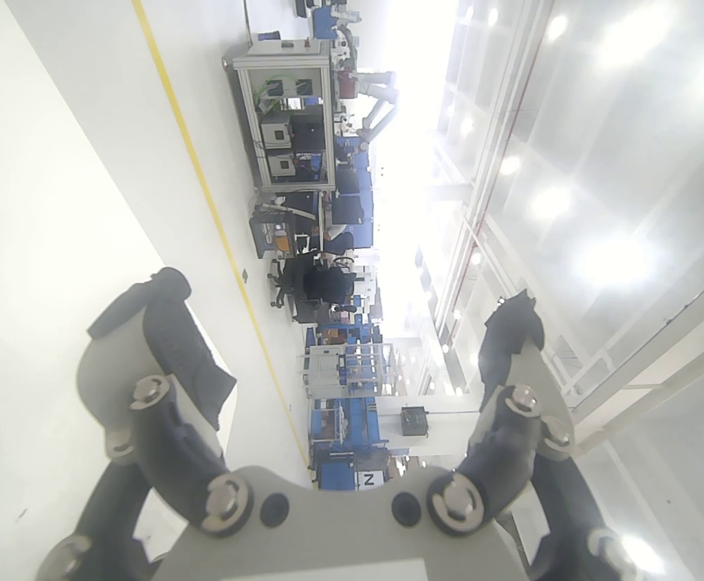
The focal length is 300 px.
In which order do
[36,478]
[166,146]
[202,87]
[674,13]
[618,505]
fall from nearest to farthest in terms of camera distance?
[36,478]
[166,146]
[202,87]
[674,13]
[618,505]

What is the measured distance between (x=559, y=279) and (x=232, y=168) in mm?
4594

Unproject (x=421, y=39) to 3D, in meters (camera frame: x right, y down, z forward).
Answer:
(1.164, -4.199, 5.170)

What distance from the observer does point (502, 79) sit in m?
4.68

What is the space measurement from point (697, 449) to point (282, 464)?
201.09 inches

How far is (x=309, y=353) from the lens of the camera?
6.12m

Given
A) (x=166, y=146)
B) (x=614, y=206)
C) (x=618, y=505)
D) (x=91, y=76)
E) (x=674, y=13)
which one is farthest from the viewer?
(x=618, y=505)

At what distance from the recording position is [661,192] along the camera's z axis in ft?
10.21

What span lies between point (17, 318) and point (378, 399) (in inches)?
273.11

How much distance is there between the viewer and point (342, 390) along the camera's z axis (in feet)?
20.56

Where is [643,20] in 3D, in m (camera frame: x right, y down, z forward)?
(2.856, -2.642, 3.044)

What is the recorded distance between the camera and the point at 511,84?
4668 millimetres

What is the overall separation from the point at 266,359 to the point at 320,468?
3.49 m

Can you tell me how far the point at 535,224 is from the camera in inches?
188.89

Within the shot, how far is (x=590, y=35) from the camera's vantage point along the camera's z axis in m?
3.59

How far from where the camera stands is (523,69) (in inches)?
175.69

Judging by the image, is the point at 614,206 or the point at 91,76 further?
the point at 614,206

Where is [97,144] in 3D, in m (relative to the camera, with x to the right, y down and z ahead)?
(-1.094, -0.625, 1.308)

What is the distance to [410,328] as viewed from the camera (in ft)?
22.55

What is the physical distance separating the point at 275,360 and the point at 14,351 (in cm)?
380.8

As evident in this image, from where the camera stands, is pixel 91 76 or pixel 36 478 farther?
pixel 91 76

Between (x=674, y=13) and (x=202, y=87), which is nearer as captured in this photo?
(x=202, y=87)

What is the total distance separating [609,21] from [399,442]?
6.95 m
